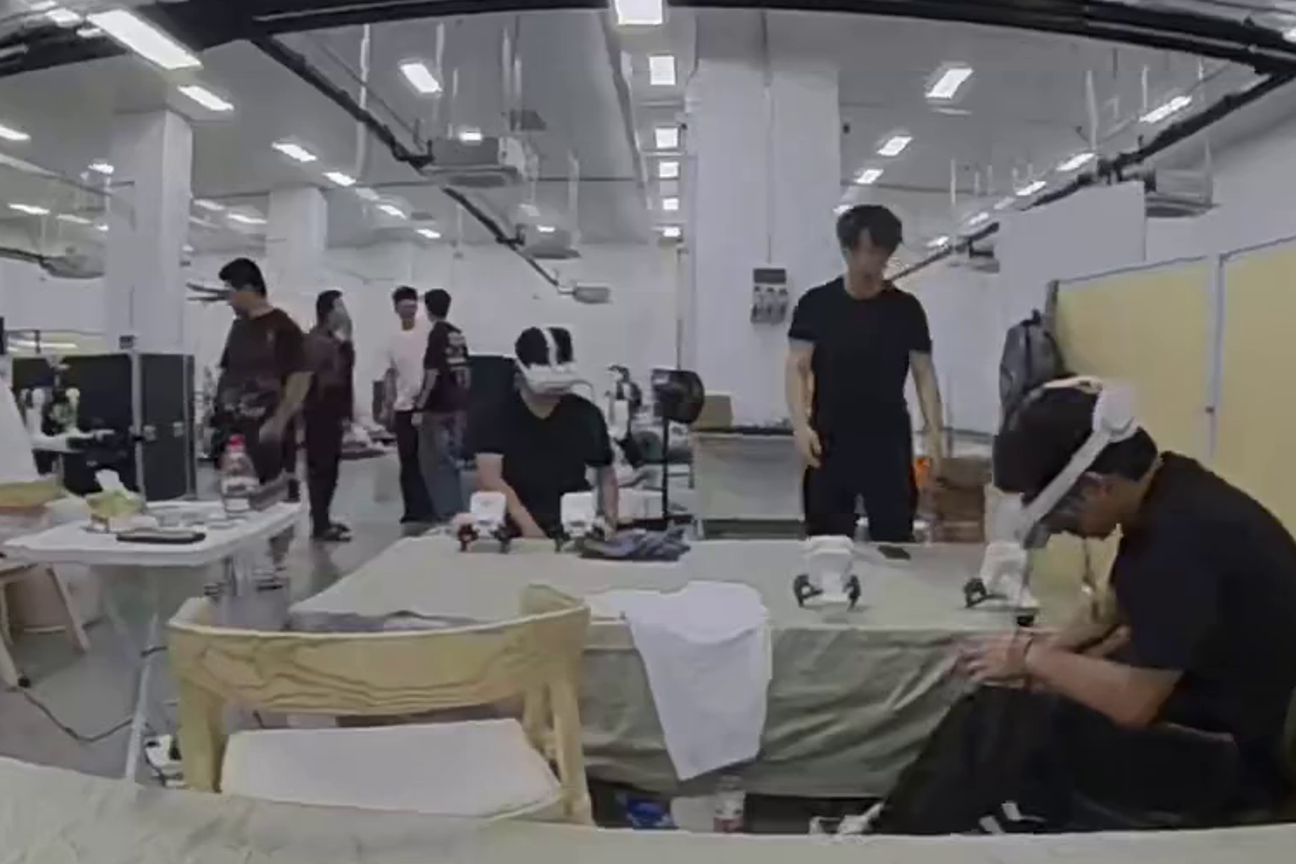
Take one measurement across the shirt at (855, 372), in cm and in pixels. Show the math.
Physical size ≈ 47.7 cm
Opposite edges: (849, 440), (863, 299)
Size in pixels = √((863 - 849)² + (440 - 299)²) = 142 px
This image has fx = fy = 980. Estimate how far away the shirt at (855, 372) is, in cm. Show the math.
Depth = focal length × physical size / size in pixels = 980 × 47.7 / 142 = 329.2 cm
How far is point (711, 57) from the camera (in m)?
6.312
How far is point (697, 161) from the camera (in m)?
6.410
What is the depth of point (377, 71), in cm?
800.6
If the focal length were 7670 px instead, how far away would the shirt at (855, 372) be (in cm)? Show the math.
Depth = focal length × physical size / size in pixels = 7670 × 47.7 / 142 = 2576.5 cm
